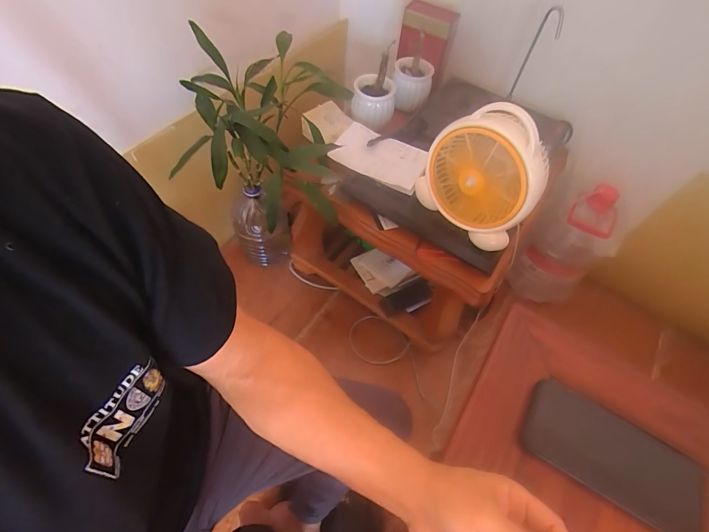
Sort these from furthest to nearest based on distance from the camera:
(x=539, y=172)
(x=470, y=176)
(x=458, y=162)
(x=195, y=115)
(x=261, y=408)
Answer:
(x=195, y=115) → (x=458, y=162) → (x=470, y=176) → (x=539, y=172) → (x=261, y=408)

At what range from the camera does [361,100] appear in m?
0.867

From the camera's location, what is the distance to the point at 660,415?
0.379 m

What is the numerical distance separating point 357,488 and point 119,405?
0.201m

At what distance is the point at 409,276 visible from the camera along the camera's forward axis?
3.476 ft

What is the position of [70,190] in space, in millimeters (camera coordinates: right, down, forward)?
(-149, -39, 187)

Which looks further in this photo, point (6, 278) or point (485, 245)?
point (485, 245)

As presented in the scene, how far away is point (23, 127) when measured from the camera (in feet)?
0.582

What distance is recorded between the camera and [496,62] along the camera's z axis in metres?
1.063

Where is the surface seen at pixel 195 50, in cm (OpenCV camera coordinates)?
(-32.4, -43.8, 72.6)

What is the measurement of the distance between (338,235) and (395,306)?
30.5 centimetres

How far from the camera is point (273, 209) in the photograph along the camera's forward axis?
0.675 metres

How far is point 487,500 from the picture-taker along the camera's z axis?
272mm

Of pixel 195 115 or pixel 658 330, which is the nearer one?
pixel 195 115

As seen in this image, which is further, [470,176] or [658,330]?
[658,330]

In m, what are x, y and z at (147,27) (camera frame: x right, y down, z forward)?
(-0.398, -0.460, 0.688)

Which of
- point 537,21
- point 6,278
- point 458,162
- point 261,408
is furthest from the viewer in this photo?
point 537,21

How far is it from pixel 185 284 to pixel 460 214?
24.31 inches

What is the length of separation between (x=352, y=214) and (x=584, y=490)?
23.66 inches

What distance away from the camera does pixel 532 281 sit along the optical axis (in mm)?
1204

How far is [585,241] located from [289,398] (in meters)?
0.970

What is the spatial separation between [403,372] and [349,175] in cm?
61.5

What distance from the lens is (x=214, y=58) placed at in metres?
0.730
